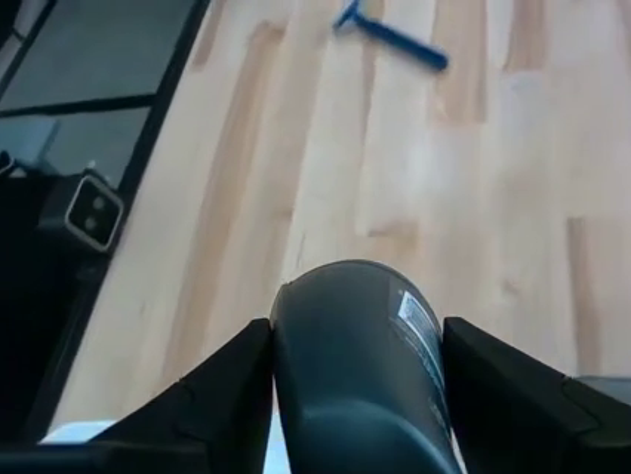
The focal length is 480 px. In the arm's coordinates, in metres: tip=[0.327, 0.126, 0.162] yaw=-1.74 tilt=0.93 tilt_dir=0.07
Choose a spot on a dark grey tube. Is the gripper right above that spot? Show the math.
Dark grey tube: pixel (360, 387)
Spot straight below the gripper: (366, 345)
Error right in the picture ≈ 0.005 m
Error up in the picture ≈ -0.018 m
Picture right, in the arm's axes = (cos(yaw), sin(yaw)) = (cos(-1.74), sin(-1.74)) = (-0.168, -0.986)
Picture up, in the arm's axes = (-sin(yaw), cos(yaw)) = (0.986, -0.168)
Move = error right × picture right + error up × picture up = 0.005 × (-0.168, -0.986) + (-0.018) × (0.986, -0.168) = (-0.019, -0.002) m
Target = tip + move = (0.327, 0.126) + (-0.019, -0.002) = (0.308, 0.124) m
Length of the move = √((-0.019)² + (-0.002)²) = 0.019 m
Lined up (within 0.02 m)? 0.019 < 0.02, so yes
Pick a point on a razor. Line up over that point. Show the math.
Razor: pixel (390, 37)
Spot straight below the gripper: (366, 345)
Error right in the picture ≈ 0.001 m
Error up in the picture ≈ 0.325 m
Picture right, in the arm's axes = (cos(yaw), sin(yaw)) = (cos(-1.74), sin(-1.74)) = (-0.168, -0.986)
Picture up, in the arm's axes = (-sin(yaw), cos(yaw)) = (0.986, -0.168)
Move = error right × picture right + error up × picture up = 0.001 × (-0.168, -0.986) + 0.325 × (0.986, -0.168) = (0.320, -0.056) m
Target = tip + move = (0.327, 0.126) + (0.320, -0.056) = (0.647, 0.070) m
Length of the move = √(0.320² + (-0.056)²) = 0.325 m
Lined up before the move (within 0.02 m)? 0.325 ≥ 0.02, so no
